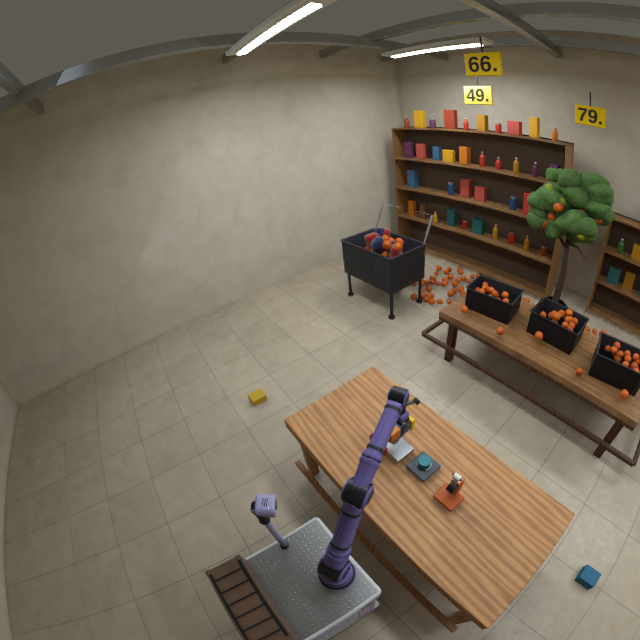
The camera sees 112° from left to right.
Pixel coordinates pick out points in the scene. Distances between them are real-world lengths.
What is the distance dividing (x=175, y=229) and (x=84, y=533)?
4.30 metres

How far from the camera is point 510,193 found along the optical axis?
4.52 meters

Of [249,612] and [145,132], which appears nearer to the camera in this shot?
[249,612]

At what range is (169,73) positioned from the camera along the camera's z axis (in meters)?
3.44

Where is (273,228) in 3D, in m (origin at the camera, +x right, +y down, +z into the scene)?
(-0.819, -1.611, 5.586)

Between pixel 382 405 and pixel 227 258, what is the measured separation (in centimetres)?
394.5

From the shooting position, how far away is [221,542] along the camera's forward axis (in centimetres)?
227.9

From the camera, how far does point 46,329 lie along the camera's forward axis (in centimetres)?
387.5

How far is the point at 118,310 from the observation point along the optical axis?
454.0 cm

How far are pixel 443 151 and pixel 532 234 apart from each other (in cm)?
210.7

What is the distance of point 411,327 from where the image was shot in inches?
175.09

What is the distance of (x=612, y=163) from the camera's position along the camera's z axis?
3056mm

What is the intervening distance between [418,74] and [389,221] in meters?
3.39

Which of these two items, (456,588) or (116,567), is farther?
(116,567)

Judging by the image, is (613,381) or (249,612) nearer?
(249,612)

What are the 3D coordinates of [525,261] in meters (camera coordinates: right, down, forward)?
(3.539, -1.008, 4.826)

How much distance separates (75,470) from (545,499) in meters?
4.64

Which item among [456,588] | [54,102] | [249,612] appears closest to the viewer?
[249,612]

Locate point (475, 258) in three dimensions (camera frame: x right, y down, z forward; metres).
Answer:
(2.989, -1.182, 5.748)

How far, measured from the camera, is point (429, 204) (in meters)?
6.12

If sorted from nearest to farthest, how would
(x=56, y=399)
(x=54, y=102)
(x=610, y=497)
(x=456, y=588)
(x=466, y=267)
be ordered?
(x=456, y=588) < (x=610, y=497) < (x=54, y=102) < (x=56, y=399) < (x=466, y=267)

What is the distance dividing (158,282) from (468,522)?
5.06 meters

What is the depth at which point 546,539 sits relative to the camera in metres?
1.28
